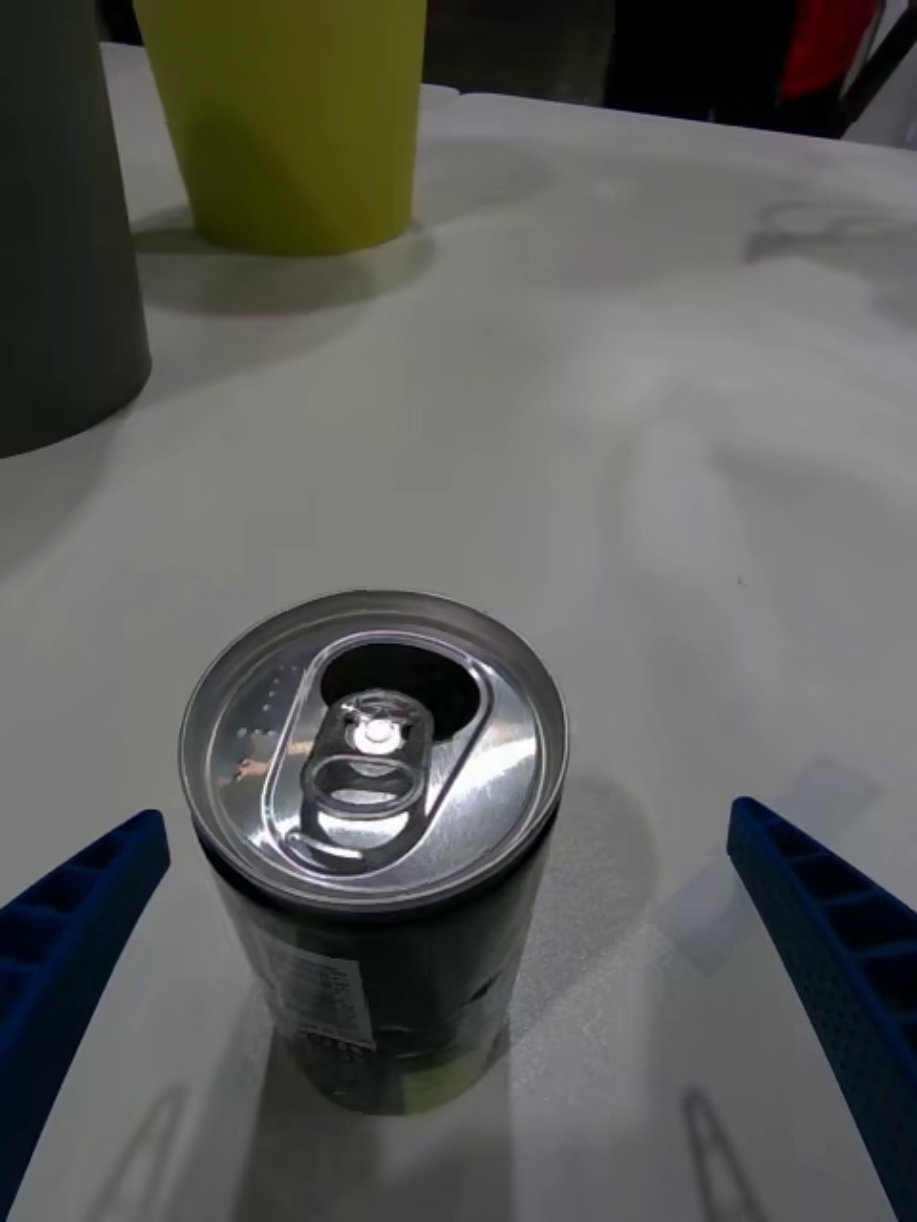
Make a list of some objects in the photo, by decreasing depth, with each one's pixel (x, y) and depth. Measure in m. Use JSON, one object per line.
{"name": "yellow-green cup", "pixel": [293, 123], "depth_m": 0.441}
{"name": "dark gray cup", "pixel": [75, 350], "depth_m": 0.324}

